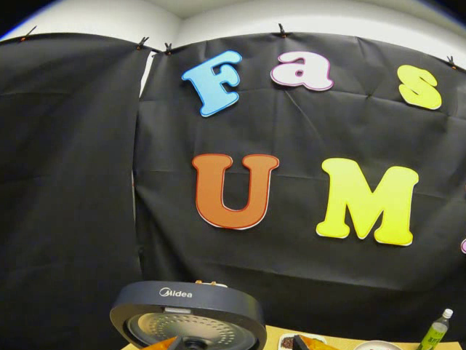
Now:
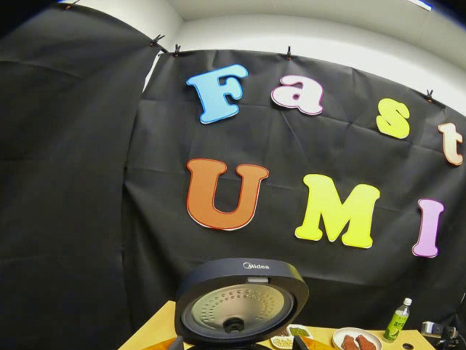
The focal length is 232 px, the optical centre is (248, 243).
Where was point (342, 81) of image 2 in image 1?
[349, 52]
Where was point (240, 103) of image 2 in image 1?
[239, 90]
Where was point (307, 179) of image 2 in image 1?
[326, 165]
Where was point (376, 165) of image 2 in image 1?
[410, 142]
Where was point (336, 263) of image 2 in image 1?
[368, 264]
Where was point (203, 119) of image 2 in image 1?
[204, 112]
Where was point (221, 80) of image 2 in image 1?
[215, 69]
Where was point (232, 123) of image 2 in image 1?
[234, 112]
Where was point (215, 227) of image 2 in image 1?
[227, 226]
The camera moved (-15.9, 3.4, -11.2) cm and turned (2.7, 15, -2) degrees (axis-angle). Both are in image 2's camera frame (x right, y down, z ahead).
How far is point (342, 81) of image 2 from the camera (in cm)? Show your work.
In image 1: (349, 52)
Lens distortion: too large to triangulate
Depth ≈ 75.8 cm
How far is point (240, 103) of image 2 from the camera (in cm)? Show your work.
In image 1: (239, 90)
Lens distortion: too large to triangulate
Depth ≈ 81.5 cm
